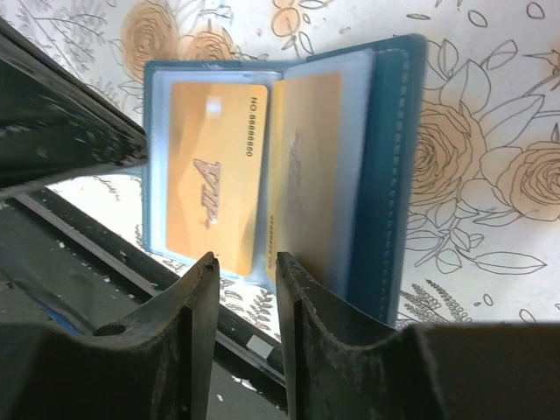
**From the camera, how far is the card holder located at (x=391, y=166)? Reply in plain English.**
Seen from the camera, the card holder located at (x=391, y=166) lies at a depth of 11.6 centimetres.

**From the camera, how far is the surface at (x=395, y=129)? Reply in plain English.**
Seen from the camera, the surface at (x=395, y=129) lies at a depth of 11.4 centimetres.

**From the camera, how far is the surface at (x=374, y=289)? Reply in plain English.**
Seen from the camera, the surface at (x=374, y=289) lies at a depth of 12.3 centimetres.

